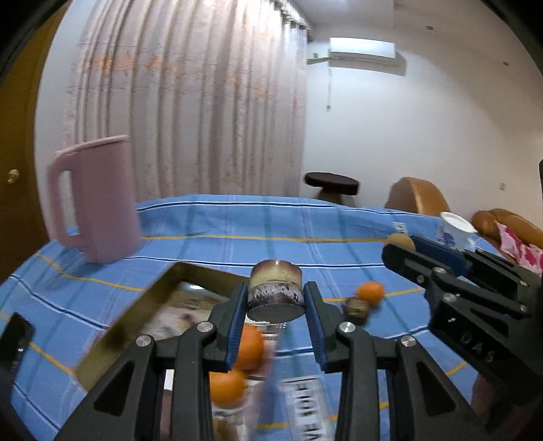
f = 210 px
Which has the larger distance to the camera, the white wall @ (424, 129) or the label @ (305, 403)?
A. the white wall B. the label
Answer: A
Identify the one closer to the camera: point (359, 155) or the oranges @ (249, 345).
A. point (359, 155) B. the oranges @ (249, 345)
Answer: B
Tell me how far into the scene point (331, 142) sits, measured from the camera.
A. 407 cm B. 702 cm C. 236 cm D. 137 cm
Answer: C
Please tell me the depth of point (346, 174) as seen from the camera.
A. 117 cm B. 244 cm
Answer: B
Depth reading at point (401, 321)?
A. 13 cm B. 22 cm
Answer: B
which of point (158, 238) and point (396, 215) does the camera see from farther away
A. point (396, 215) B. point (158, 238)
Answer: A
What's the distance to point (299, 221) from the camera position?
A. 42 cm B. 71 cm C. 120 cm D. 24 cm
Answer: A
